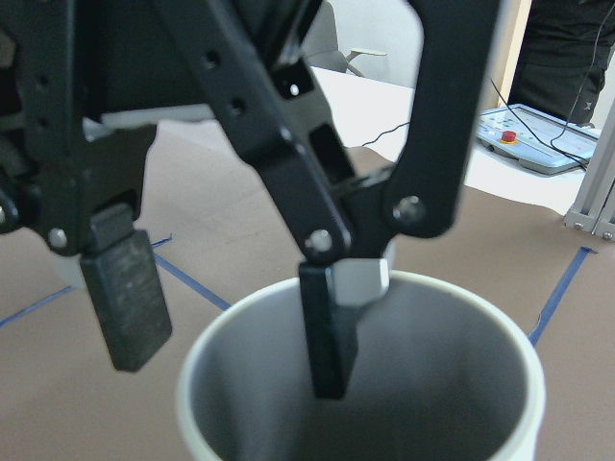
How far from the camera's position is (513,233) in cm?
55.8

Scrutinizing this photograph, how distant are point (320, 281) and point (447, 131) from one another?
49mm

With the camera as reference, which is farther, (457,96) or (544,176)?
(544,176)

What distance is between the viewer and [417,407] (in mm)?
144

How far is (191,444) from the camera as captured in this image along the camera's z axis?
100 mm

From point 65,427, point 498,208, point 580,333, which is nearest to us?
point 65,427

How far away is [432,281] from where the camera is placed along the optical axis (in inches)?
5.24

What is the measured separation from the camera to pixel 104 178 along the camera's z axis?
0.121 metres

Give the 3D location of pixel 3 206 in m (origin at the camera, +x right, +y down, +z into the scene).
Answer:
(-0.084, -0.006, 0.122)

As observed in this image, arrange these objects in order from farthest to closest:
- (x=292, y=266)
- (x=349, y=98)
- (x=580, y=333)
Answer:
(x=349, y=98) > (x=292, y=266) > (x=580, y=333)

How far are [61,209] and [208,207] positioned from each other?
504 millimetres

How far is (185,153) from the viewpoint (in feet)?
2.514

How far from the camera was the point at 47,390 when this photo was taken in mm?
373

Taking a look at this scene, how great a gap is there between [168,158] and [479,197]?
1.632 feet

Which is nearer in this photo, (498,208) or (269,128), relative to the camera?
(269,128)

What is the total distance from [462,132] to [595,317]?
0.443m

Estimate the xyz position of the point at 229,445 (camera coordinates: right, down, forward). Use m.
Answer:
(-0.023, 0.063, 0.129)

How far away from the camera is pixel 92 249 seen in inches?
5.02

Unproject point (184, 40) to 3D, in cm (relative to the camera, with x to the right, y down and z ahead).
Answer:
(-2.6, -4.0, 9.4)

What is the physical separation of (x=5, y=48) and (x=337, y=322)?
0.109 meters

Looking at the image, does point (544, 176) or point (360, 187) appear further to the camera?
point (544, 176)

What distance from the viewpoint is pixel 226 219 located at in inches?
23.31
